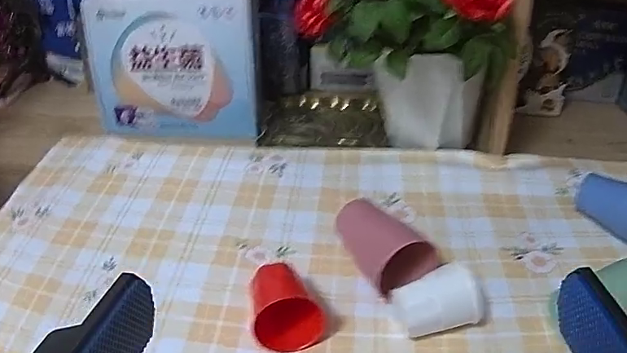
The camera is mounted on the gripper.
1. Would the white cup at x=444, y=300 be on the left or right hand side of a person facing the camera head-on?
left
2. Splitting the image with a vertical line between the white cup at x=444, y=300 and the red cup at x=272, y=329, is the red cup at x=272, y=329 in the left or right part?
left
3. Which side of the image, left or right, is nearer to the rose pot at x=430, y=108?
right
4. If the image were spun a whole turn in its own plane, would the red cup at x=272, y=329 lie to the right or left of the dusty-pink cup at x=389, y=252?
left
